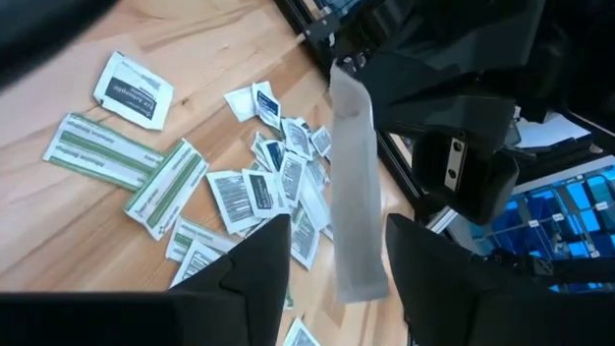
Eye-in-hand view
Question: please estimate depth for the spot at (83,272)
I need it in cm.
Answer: ~18.5cm.

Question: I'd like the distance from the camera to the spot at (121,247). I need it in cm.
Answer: ~20.6cm.

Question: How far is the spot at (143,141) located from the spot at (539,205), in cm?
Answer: ~464.3cm.

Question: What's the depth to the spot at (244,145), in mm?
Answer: ~337mm.

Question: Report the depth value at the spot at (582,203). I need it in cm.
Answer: ~363.4cm.

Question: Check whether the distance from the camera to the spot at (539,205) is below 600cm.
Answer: Yes.

